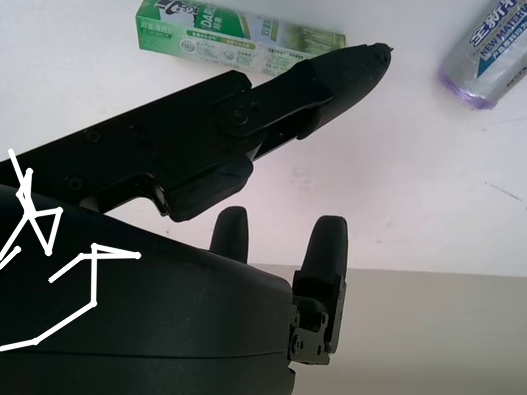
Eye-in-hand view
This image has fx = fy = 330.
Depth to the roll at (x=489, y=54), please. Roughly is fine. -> Estimated at 207 millimeters.
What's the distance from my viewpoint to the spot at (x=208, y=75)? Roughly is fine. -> Looks like 282 millimeters.
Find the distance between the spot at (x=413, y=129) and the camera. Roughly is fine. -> Approximately 309 millimeters.
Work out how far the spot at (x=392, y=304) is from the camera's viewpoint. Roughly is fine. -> Maybe 539 millimeters.
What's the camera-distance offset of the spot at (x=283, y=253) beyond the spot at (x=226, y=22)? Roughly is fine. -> That's about 298 millimeters.
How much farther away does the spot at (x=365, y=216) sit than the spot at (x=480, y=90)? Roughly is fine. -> By about 205 millimeters.
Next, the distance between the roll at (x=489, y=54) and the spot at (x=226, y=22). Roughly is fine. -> I get 176 millimeters.
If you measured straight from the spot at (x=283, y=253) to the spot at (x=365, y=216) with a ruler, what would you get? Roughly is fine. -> roughly 157 millimeters
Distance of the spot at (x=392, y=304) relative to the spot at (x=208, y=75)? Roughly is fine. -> About 463 millimeters.
